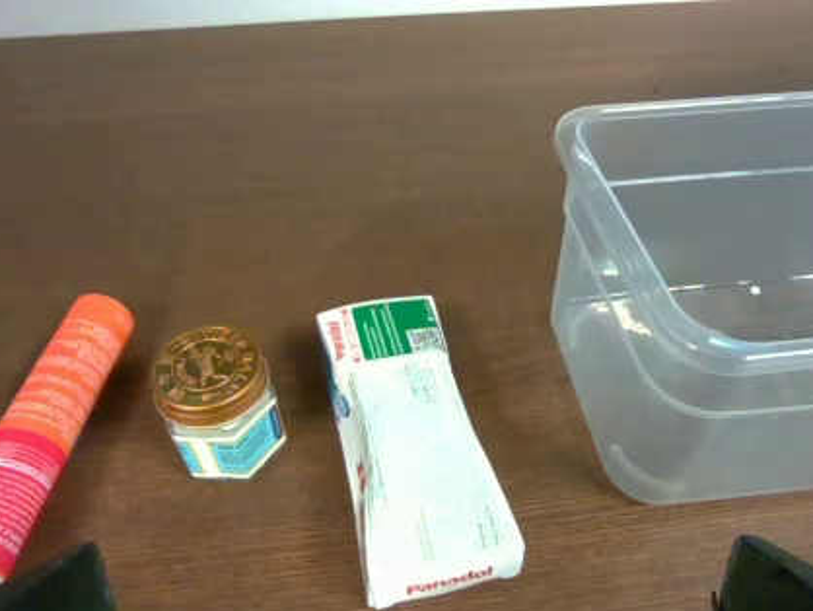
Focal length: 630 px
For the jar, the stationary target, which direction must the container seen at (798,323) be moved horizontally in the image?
Left.

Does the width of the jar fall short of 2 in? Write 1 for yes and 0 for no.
1

